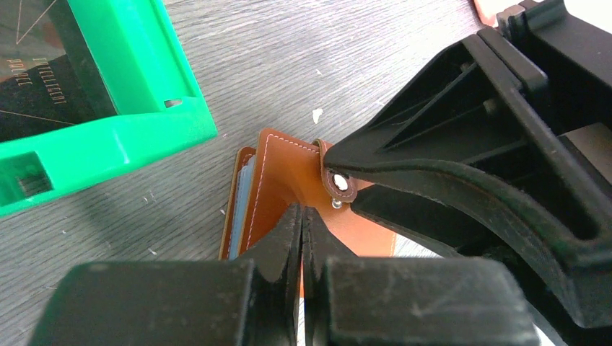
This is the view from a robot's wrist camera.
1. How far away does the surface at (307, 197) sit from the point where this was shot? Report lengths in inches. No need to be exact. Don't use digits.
Six inches.
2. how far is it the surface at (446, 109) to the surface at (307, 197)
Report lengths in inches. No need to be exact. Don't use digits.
Three inches.
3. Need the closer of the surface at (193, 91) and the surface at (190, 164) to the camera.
The surface at (193, 91).
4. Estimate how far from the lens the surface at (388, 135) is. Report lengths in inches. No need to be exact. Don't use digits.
Five inches.
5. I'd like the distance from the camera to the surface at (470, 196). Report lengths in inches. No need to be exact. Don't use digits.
Three inches.
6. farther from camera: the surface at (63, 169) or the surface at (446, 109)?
The surface at (446, 109).
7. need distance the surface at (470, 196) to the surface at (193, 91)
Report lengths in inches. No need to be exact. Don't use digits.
Four inches.
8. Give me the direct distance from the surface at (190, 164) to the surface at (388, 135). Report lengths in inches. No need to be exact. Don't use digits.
Three inches.
